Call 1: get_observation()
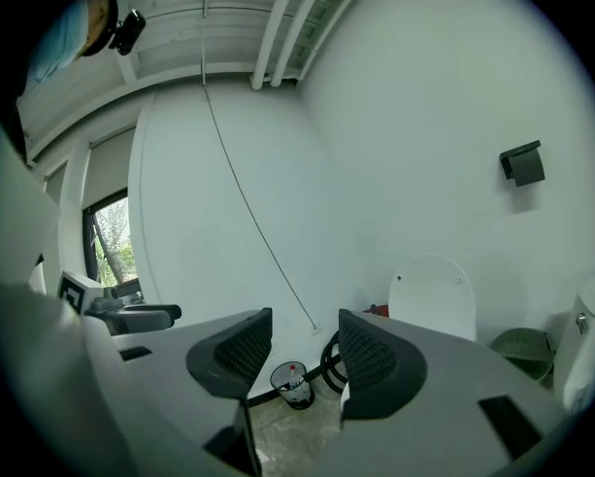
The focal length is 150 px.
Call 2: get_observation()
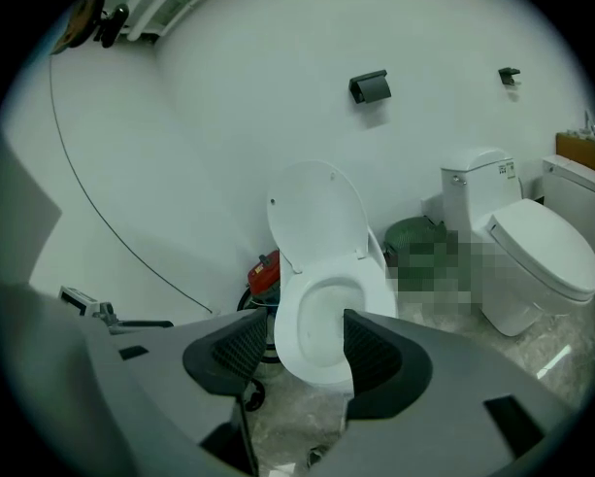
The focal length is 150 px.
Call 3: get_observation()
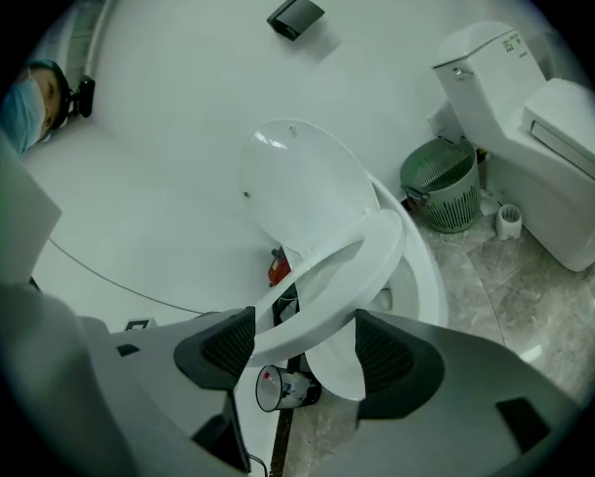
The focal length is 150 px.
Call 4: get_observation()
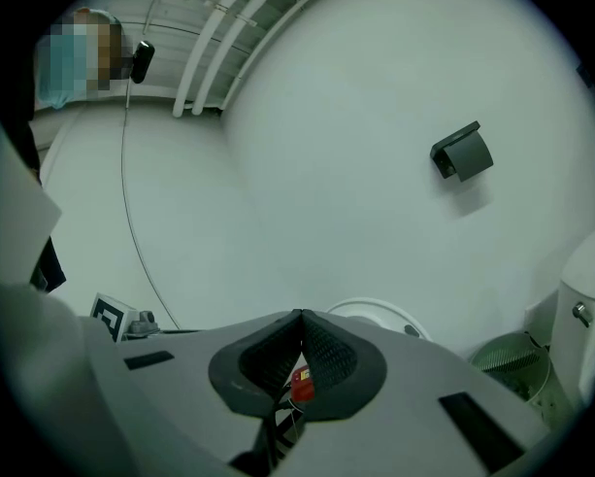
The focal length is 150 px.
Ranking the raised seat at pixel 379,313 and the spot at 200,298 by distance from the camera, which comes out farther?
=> The spot at 200,298
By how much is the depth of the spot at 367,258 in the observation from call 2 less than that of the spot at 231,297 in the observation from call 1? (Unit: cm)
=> 30.0 cm
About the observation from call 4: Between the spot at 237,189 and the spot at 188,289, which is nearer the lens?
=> The spot at 188,289
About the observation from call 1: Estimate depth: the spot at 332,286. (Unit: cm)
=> 105.7 cm
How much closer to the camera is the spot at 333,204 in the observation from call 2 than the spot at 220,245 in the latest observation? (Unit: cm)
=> 33.0 cm
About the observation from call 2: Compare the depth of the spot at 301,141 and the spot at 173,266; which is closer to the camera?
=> The spot at 173,266
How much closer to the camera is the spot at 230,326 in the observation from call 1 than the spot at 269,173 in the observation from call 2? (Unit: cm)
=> 76.8 cm
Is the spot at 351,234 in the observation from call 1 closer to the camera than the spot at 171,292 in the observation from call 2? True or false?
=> False
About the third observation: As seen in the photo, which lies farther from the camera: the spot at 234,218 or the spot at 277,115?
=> The spot at 234,218
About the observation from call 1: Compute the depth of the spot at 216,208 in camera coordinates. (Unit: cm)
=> 83.1 cm
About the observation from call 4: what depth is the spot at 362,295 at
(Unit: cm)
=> 65.3 cm
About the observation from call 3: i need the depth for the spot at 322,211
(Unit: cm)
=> 43.4 cm
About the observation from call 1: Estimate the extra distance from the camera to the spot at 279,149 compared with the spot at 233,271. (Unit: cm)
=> 22.9 cm
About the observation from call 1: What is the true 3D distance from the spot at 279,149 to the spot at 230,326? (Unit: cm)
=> 123.4 cm
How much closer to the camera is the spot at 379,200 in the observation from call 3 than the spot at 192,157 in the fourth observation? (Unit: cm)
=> 56.0 cm
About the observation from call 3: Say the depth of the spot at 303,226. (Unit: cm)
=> 48.3 cm
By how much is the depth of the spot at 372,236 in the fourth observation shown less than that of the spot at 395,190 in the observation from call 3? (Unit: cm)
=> 11.5 cm
